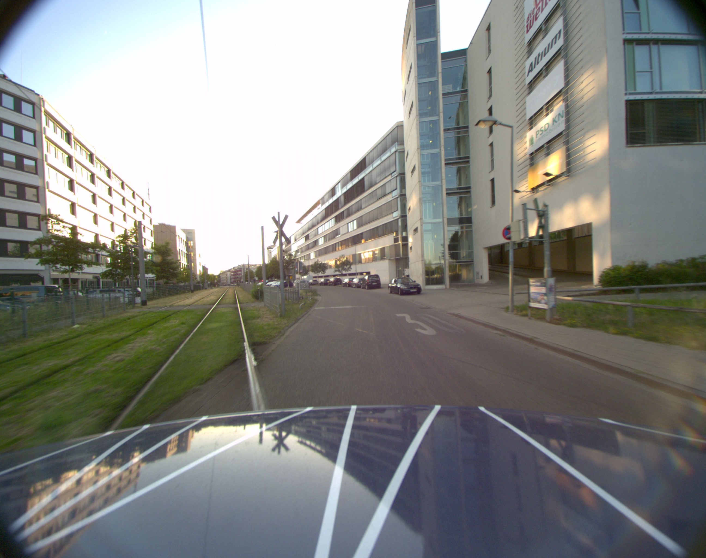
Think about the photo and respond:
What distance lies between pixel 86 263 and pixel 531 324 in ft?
81.1

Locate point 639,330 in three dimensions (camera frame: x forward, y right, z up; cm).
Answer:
(566, 651, -111)

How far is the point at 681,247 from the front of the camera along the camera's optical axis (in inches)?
475

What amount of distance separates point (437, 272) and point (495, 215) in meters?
7.66

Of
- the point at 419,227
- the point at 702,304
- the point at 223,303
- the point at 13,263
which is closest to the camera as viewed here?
the point at 702,304

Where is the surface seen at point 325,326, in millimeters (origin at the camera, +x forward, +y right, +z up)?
(8873, -1040, -1588)

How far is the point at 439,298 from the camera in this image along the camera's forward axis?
16834 millimetres

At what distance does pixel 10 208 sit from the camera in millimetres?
26091

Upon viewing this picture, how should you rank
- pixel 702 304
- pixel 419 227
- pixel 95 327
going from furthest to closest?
pixel 419 227, pixel 95 327, pixel 702 304

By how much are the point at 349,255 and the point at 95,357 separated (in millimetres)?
48432

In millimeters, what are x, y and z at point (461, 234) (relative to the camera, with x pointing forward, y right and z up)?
(28760, 12451, 5443)

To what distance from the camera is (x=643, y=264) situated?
39.7 feet

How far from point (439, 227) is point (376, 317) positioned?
56.8 feet

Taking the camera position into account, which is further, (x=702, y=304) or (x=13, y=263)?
(x=13, y=263)

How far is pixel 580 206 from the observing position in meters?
13.6

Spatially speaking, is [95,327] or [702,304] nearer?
[702,304]

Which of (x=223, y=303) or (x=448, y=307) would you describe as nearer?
(x=448, y=307)

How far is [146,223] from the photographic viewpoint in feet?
201

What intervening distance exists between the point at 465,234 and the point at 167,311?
28.4 meters

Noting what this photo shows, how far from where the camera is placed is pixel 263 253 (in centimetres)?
2280

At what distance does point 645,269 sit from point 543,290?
24.6 ft

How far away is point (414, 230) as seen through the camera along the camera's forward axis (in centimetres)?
2637

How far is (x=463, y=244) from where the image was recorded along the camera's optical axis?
28.2m
